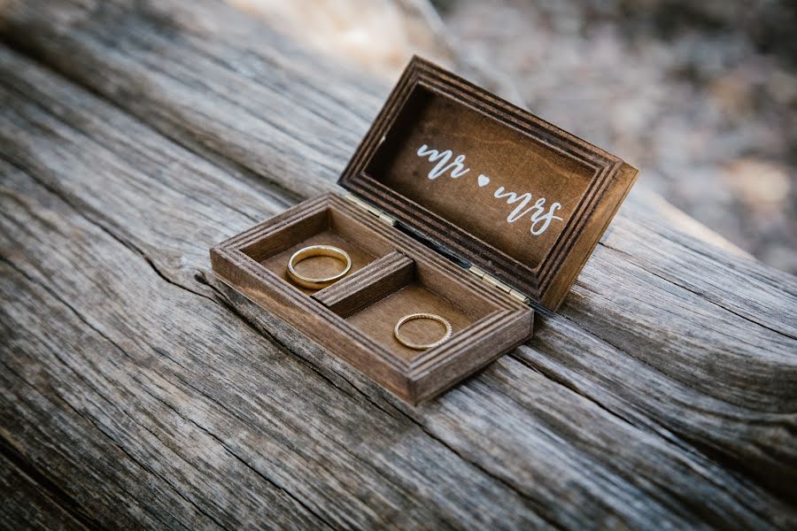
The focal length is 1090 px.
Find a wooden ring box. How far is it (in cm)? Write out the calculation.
Pixel: (437, 234)
Opposite edges: (274, 312), (607, 153)
Apparent size = √((607 - 274)² + (312 - 153)²) = 369 px
True size ≈ 11.8 cm
Depth = focal length × true size / apparent size = 1090 × 11.8 / 369 = 34.9 cm
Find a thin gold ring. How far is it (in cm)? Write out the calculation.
Pixel: (317, 253)
Opposite edges: (288, 273), (351, 257)
Apparent size = √((351 - 288)² + (273 - 257)²) = 65 px
True size ≈ 2.1 cm
Depth = focal length × true size / apparent size = 1090 × 2.1 / 65 = 35.2 cm
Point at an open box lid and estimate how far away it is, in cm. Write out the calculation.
Pixel: (487, 181)
Opposite edges: (373, 123), (599, 237)
Apparent size = √((599 - 373)² + (237 - 123)²) = 253 px
True size ≈ 8.2 cm
Depth = focal length × true size / apparent size = 1090 × 8.2 / 253 = 35.3 cm
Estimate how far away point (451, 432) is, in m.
0.31
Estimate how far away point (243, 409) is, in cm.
32.9
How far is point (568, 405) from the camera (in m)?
0.32
